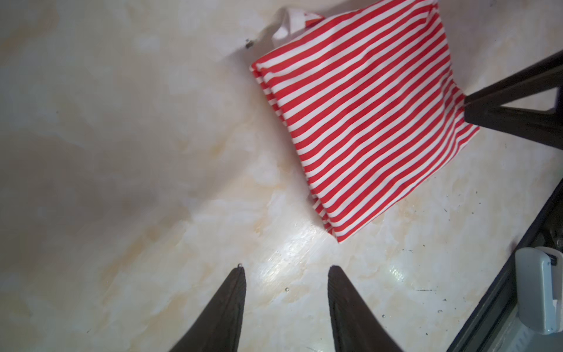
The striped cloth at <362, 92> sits 150 millimeters from the gripper's fingertips.
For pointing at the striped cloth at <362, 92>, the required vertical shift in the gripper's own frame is up.
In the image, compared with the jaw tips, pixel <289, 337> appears lower.
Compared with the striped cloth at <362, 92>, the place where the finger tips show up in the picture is lower.
